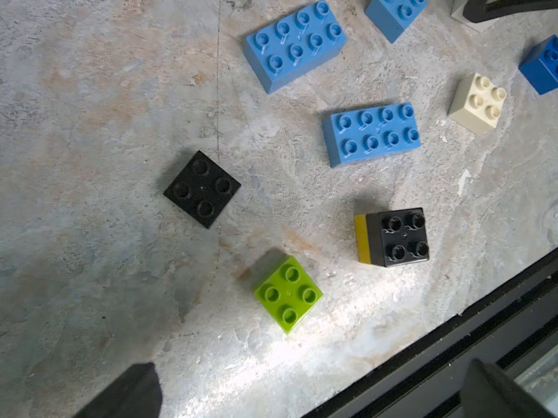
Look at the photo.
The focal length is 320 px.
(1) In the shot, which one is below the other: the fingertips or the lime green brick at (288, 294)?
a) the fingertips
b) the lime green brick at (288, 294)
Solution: a
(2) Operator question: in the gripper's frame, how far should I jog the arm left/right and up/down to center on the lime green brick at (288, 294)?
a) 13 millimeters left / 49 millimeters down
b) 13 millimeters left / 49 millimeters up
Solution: a
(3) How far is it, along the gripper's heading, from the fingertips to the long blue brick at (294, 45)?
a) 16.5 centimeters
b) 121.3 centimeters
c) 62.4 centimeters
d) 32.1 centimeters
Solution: a
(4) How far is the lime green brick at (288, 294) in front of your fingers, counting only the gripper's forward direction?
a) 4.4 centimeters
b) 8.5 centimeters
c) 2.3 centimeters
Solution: b
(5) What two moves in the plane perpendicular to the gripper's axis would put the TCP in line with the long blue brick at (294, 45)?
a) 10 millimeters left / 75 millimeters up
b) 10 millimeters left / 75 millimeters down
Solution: a
